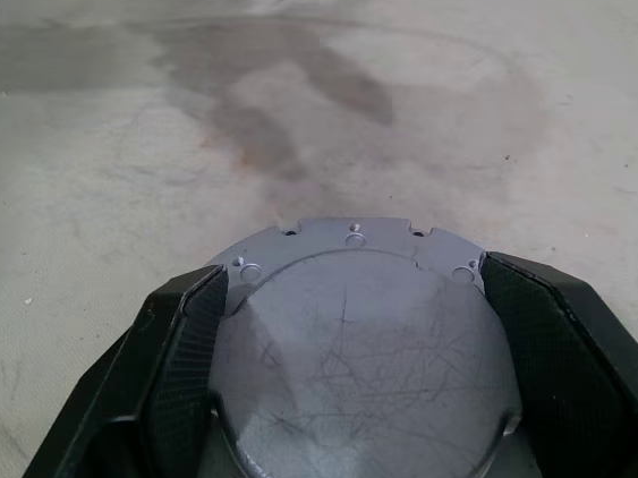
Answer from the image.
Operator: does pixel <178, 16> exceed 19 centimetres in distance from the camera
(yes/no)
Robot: yes
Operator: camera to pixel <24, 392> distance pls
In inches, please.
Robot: about 4.6 inches
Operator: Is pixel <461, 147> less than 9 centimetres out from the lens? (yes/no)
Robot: no
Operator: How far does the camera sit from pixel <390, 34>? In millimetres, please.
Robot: about 241 millimetres
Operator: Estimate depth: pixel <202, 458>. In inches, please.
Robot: about 3.0 inches
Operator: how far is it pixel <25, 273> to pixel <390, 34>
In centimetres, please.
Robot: about 20.5 centimetres
